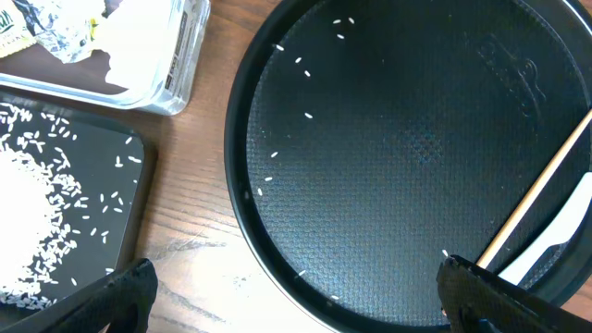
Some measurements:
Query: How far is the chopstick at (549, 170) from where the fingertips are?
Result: 30.0 cm
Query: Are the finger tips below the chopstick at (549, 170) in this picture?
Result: yes
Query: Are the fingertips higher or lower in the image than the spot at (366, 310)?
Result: higher
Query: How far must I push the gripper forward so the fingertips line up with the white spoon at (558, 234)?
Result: 14.9 cm
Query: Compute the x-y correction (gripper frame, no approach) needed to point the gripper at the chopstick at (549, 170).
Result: 23.6 cm to the right, 5.3 cm down
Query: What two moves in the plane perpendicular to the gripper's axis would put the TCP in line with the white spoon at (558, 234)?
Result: 24.1 cm to the right, 10.5 cm down
